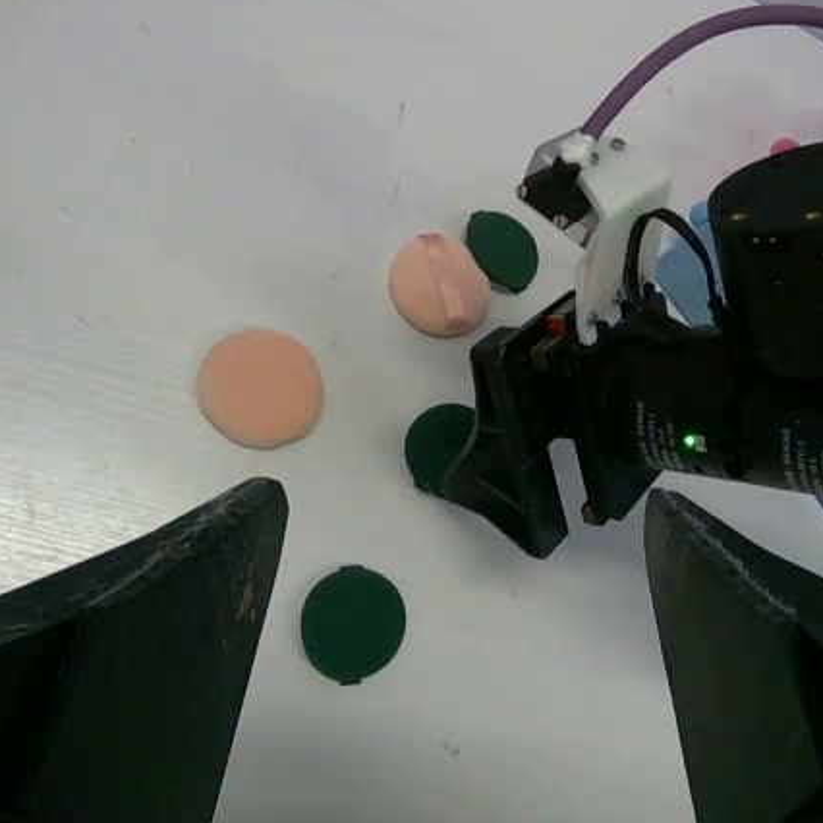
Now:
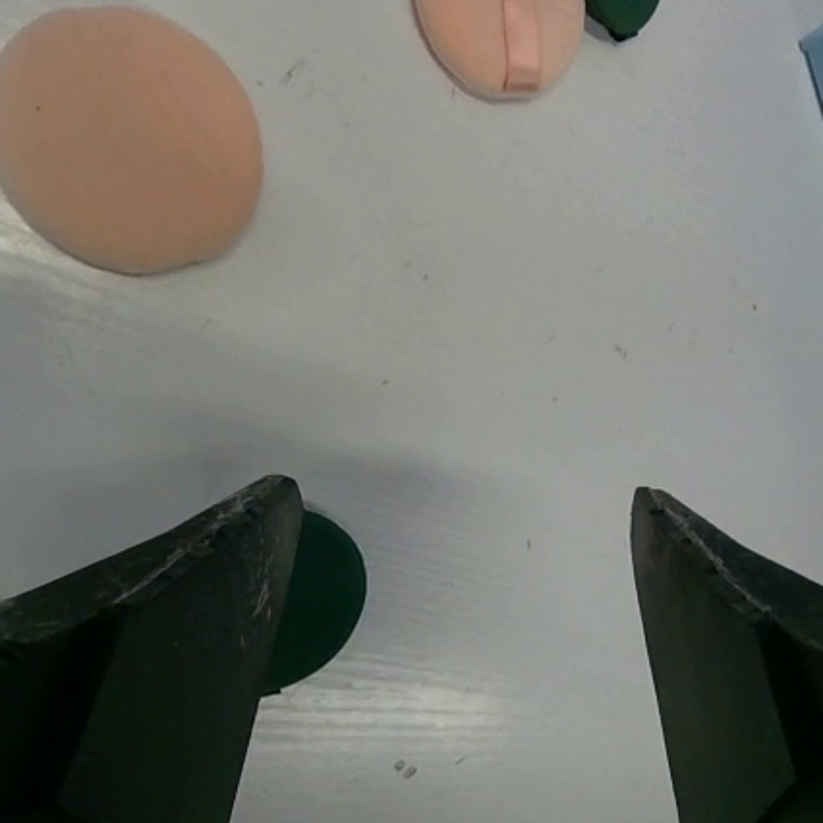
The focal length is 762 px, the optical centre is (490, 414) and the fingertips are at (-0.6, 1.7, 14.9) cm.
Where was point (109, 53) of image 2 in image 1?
[249, 349]
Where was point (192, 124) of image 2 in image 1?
[288, 373]
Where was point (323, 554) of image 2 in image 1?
[372, 596]
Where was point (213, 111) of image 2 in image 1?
[297, 365]
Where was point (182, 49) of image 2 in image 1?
[282, 341]
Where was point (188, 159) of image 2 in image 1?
[287, 389]
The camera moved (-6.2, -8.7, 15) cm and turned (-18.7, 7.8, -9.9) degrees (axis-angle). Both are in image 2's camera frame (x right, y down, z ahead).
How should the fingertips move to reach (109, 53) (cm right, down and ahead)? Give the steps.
In image 1: (249, 349)
Lens distortion: too large to triangulate
Estimated depth ~ 16.7 cm
Right of the camera ~ -8.5 cm
Down from the camera ~ -8.0 cm
Offset = (right, down, depth) - fingertips = (-8.5, -8.0, 16.7) - (-0.6, 1.7, 14.9) = (-7.9, -9.7, 1.8) cm
If I closed now, would that point be between the fingertips? no
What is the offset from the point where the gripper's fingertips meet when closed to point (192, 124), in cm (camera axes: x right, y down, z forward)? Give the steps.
In image 1: (288, 373)
Lens distortion: too large to triangulate
Estimated depth ~ 17.8 cm
Right of the camera ~ -7.1 cm
Down from the camera ~ -6.9 cm
Offset = (right, down, depth) - fingertips = (-7.1, -6.9, 17.8) - (-0.6, 1.7, 14.9) = (-6.5, -8.6, 2.9) cm
If I closed now, would that point be between the fingertips? no
